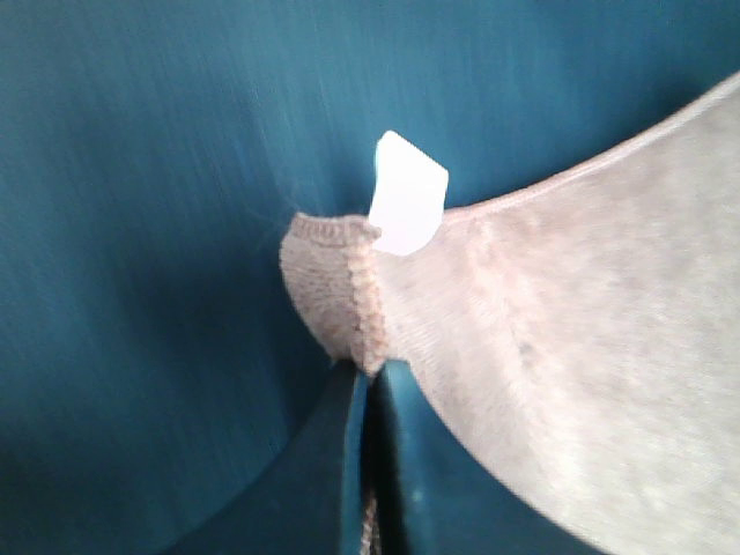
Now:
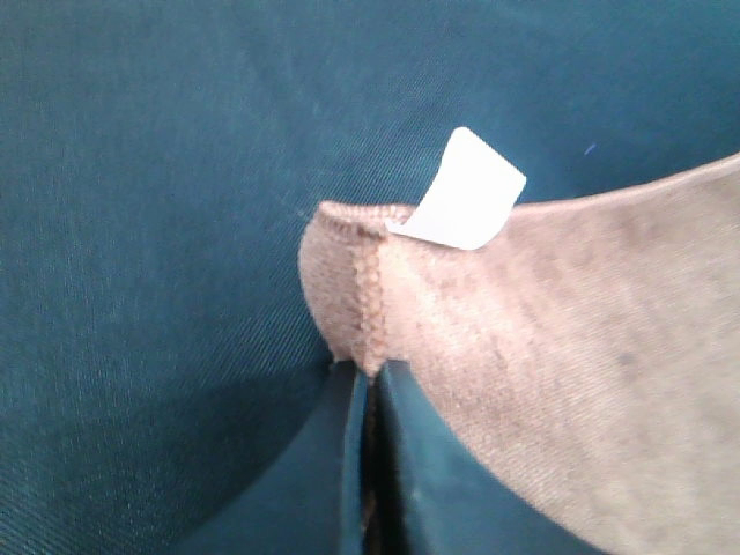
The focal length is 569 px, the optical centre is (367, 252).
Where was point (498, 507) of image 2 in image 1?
on the gripper
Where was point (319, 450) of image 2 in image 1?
on the gripper
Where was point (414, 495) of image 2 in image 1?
on the gripper
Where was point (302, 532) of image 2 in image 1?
on the gripper
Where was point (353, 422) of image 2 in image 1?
on the gripper
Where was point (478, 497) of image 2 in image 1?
on the gripper
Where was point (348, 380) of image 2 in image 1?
on the gripper
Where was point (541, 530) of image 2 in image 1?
on the gripper
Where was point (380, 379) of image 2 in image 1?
on the gripper
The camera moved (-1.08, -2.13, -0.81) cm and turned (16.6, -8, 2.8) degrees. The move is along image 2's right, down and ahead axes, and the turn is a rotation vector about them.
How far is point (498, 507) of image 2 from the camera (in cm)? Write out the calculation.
Same point in image 1: it moves with the camera, so can't triangulate
Estimated depth ≈ 6.8 cm
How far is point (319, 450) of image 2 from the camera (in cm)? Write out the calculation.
Same point in image 1: it moves with the camera, so can't triangulate
Estimated depth ≈ 8.2 cm
